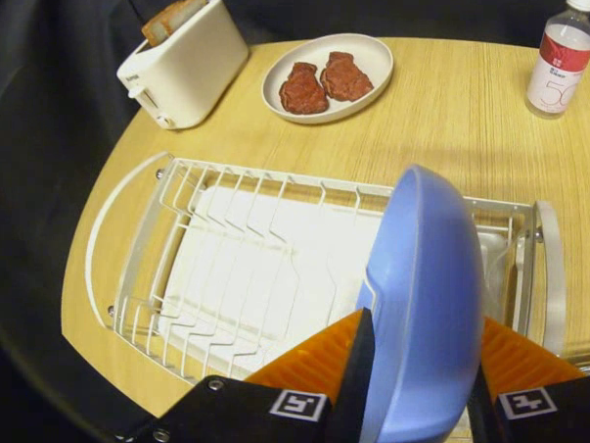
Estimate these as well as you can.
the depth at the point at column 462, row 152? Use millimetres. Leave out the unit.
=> 304
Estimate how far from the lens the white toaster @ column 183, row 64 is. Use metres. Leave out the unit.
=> 0.398
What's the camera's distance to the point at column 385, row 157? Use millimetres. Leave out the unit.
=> 338
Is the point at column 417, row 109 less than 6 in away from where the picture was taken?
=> Nope
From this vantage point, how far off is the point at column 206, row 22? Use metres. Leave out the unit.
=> 0.400
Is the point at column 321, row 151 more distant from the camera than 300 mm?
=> Yep
